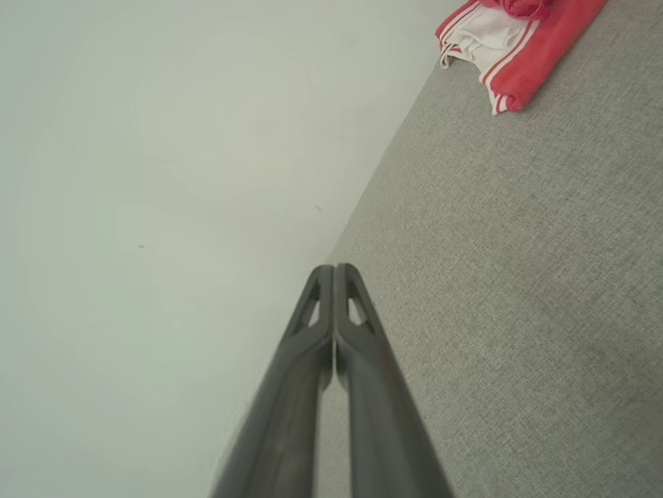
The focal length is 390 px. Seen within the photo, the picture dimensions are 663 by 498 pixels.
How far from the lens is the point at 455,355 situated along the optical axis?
0.745 ft

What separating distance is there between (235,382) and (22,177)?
1.686 feet

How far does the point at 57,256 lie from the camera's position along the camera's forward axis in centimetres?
66.4

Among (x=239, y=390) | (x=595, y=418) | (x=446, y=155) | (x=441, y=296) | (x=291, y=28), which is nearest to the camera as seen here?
(x=595, y=418)

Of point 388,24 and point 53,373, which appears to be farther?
point 53,373

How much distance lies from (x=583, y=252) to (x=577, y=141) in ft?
0.223

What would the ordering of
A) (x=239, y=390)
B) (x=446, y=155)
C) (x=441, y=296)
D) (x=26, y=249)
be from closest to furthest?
1. (x=441, y=296)
2. (x=446, y=155)
3. (x=26, y=249)
4. (x=239, y=390)

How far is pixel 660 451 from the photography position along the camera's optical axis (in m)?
0.122

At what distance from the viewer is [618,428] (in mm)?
136

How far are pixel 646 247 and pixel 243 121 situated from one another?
541mm

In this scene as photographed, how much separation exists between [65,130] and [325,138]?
15.12 inches

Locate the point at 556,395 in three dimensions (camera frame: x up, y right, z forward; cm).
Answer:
(-6.5, 9.9, 16.1)

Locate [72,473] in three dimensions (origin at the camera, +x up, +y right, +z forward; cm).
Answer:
(-53.6, -62.2, 89.8)

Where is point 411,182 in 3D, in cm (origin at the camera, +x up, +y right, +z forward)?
(6.8, 8.1, 39.2)

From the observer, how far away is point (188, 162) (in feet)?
1.991

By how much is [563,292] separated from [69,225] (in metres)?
0.715

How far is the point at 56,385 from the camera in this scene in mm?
783

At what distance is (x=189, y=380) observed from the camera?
79.0 centimetres

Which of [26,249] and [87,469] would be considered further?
[87,469]

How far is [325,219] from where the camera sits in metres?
0.661

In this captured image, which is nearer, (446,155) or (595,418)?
(595,418)

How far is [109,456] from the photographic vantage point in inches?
34.61

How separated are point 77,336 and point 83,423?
0.241m
